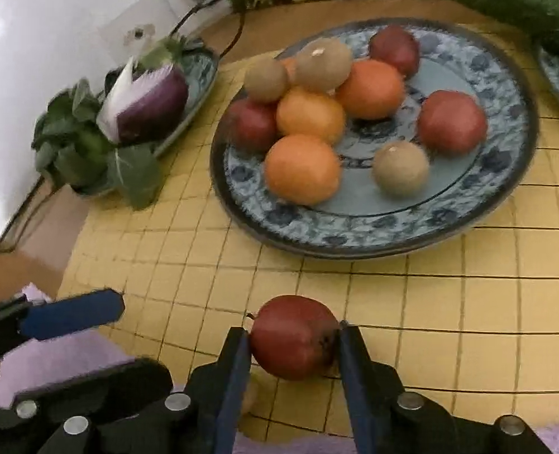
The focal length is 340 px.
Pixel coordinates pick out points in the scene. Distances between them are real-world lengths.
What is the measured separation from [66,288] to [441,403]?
0.265 metres

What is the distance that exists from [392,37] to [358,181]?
0.280 feet

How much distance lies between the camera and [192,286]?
6.91 inches

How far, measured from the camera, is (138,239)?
0.707ft

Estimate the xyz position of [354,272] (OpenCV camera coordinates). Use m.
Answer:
(0.032, 0.019, 0.141)

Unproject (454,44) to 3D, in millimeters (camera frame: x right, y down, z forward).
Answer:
(103, -112, 166)

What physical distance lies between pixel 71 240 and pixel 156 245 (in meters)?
0.130

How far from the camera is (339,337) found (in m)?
0.110

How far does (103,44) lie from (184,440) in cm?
42.7

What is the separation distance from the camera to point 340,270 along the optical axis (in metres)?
0.144

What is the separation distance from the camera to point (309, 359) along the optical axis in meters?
0.104

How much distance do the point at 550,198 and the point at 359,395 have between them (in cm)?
12.0

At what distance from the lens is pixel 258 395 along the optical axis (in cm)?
13.1

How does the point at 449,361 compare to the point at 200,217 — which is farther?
the point at 200,217

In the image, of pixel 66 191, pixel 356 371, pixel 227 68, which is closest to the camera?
pixel 356 371

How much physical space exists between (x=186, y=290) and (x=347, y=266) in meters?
0.087

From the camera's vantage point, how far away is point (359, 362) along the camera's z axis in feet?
0.300

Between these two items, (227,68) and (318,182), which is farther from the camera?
(227,68)

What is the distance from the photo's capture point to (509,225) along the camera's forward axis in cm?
12.0

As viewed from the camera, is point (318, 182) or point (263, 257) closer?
point (318, 182)

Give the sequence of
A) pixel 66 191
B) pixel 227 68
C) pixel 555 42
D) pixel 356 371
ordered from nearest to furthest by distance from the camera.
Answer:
pixel 356 371 → pixel 555 42 → pixel 227 68 → pixel 66 191

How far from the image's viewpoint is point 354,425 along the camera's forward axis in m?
0.079

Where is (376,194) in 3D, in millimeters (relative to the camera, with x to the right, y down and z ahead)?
(43, -15, 148)
